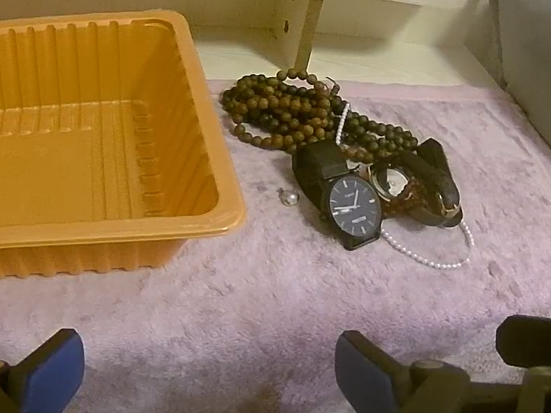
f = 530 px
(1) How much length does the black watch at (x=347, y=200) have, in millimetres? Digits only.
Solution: 76
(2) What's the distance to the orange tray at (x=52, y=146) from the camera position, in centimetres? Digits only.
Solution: 36.0
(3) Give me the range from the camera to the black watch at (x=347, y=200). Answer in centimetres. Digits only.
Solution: 32.7
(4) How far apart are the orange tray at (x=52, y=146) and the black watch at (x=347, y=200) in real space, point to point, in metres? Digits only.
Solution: 0.204
